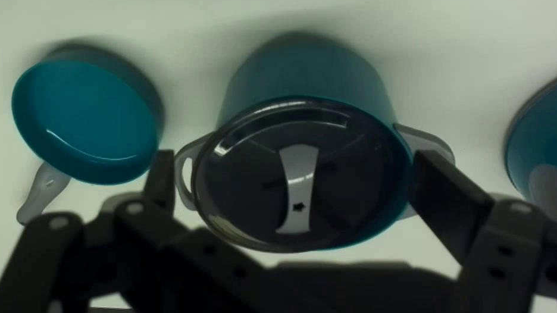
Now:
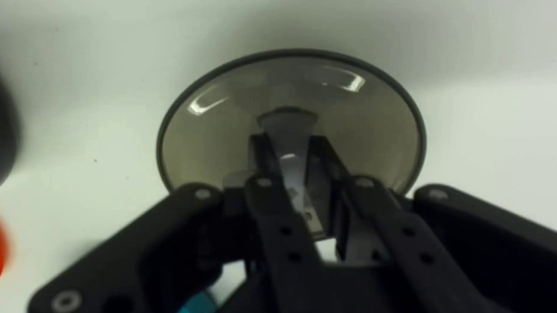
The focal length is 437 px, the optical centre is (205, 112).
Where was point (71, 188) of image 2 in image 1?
out of view
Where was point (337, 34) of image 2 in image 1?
out of view
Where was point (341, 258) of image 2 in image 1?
on the gripper
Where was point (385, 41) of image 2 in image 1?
out of view
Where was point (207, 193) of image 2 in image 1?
on the gripper
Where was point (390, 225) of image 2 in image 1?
on the gripper
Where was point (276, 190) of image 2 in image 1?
on the gripper
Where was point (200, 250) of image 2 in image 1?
on the gripper
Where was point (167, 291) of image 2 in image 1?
on the gripper
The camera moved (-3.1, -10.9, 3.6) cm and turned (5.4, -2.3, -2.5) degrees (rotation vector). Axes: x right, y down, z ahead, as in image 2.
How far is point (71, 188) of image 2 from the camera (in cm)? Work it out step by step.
Match in image 1: out of view, so can't triangulate
Depth by eye: about 27.6 cm
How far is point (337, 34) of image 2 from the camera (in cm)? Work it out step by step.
Match in image 1: out of view, so can't triangulate
Depth by eye: about 19.2 cm
